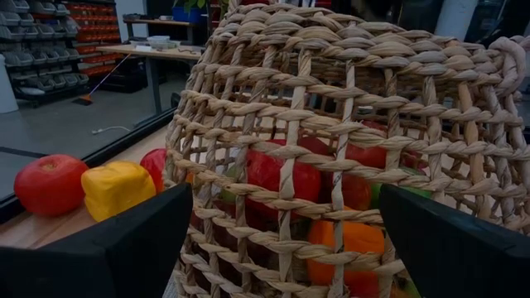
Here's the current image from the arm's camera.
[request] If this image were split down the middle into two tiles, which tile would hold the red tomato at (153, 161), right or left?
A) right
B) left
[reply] B)
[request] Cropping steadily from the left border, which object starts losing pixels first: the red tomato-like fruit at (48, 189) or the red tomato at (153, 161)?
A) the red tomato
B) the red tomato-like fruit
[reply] B)
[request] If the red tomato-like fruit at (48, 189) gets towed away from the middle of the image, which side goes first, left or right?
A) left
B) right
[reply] A)
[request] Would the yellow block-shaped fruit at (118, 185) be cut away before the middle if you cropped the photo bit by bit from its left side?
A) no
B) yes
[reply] B)
